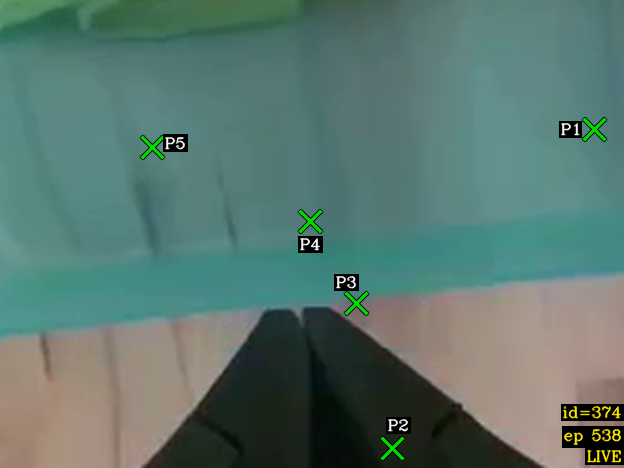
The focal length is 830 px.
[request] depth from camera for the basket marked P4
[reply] 220 mm
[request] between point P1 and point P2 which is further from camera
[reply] point P1
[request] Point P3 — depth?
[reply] 221 mm
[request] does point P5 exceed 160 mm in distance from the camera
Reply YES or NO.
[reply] YES
